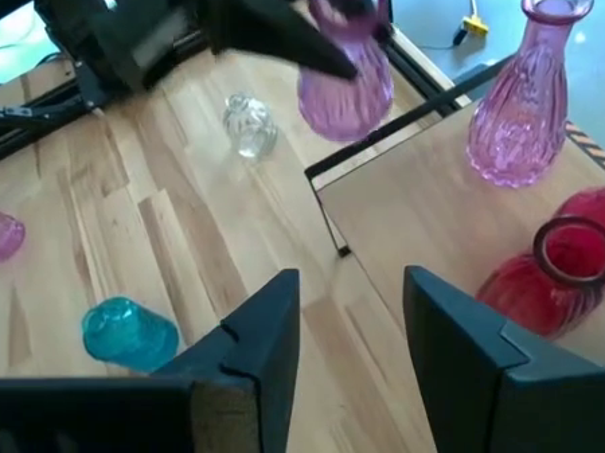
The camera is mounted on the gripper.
<question>In a copy of this image mirrored left-to-right, is the tall pink vase at pixel column 525, row 93 to the right or left of the pink ribbed vase at pixel column 343, row 79?</question>
<answer>left</answer>
<question>When the wrist drifts right in the image from above the pink ribbed vase at pixel column 343, row 79, is it going away from or toward the tall pink vase at pixel column 525, row 93?</question>
<answer>toward</answer>
